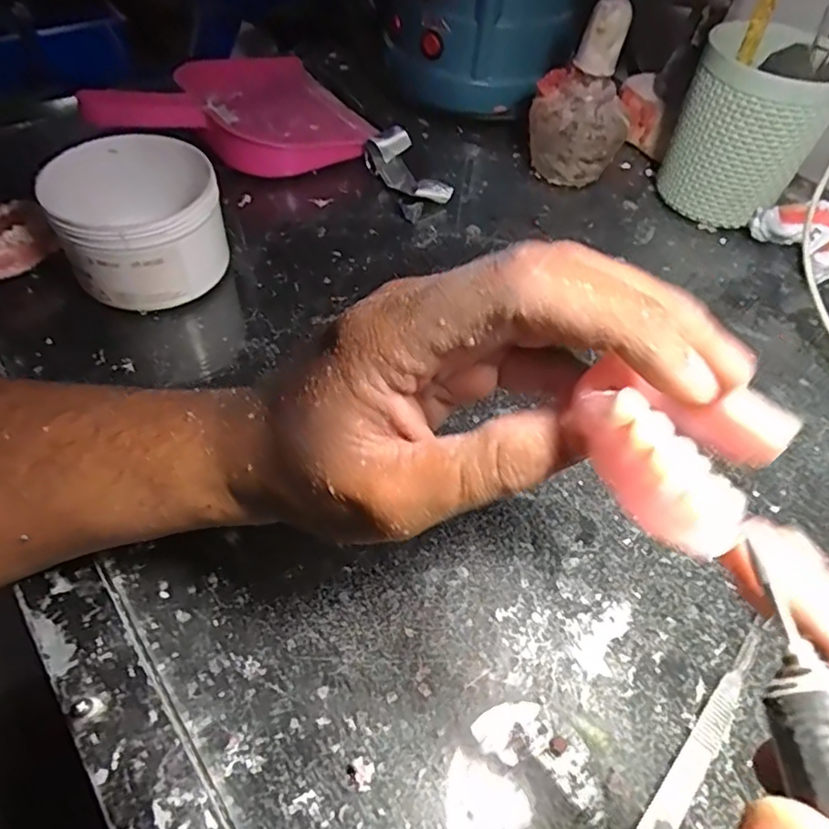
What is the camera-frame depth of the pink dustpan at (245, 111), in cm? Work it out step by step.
Edge pixels: (81, 116), (362, 118)
Real size parallel to the image plane: about 22.1 cm
Size in the image = sqrt((362 - 81)^2 + (118 - 116)^2) = 281 px
Focal length: about 600 px
Distance = focal length * real size / size in the image = 600 * 22.1 / 281 = 47.2 cm
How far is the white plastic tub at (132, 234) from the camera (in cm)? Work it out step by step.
Edge pixels: (37, 203), (220, 203)
Real size parallel to the image plane: about 10.9 cm
Size in the image = 220 - 37 = 183 px
Distance = focal length * real size / size in the image = 600 * 10.9 / 183 = 35.7 cm
